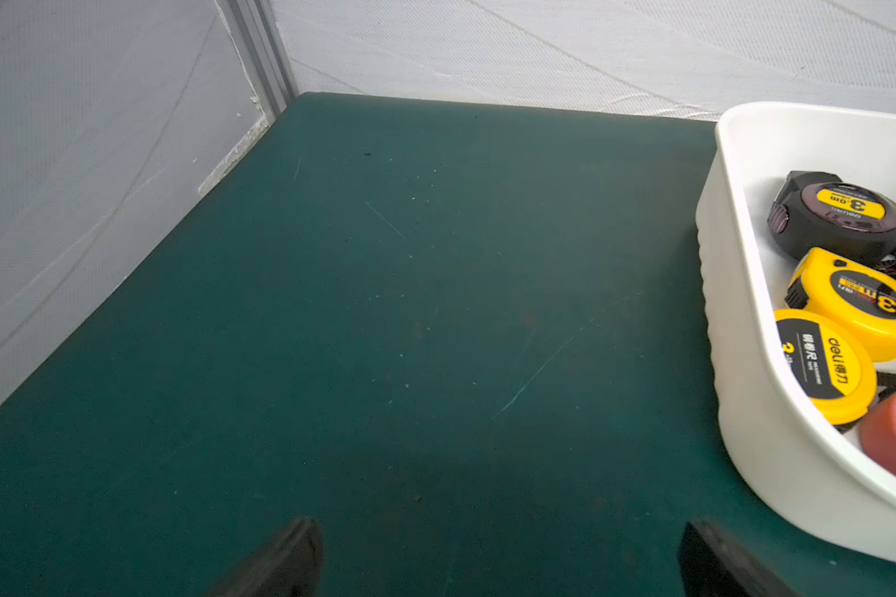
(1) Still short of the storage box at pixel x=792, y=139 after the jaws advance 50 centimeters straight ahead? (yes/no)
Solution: No.
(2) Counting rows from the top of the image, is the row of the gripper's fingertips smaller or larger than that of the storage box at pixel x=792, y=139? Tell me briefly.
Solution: The row number is larger for the gripper's fingertips.
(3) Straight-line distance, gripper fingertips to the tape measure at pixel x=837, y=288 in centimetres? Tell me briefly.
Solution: About 21.6 centimeters straight-line.
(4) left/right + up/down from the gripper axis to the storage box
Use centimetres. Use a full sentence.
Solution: Move the gripper 19.2 centimeters to the right and 7.9 centimeters up.
